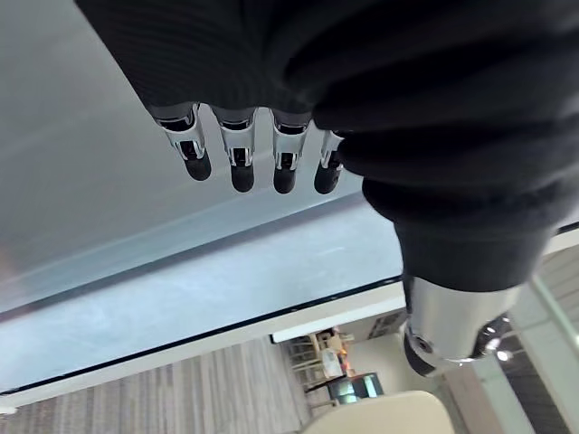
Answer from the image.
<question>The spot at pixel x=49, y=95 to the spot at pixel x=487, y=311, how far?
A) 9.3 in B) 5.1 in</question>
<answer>A) 9.3 in</answer>
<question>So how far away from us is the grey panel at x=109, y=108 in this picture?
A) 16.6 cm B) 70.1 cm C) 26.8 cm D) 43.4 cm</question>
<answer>A) 16.6 cm</answer>
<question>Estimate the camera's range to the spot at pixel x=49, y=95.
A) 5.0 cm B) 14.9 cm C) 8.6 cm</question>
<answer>B) 14.9 cm</answer>
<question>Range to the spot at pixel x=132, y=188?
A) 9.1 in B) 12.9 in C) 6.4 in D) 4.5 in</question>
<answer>A) 9.1 in</answer>
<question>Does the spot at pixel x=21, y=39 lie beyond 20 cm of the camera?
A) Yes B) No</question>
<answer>B) No</answer>
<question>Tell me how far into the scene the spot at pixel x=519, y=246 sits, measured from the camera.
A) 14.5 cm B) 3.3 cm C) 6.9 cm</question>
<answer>C) 6.9 cm</answer>
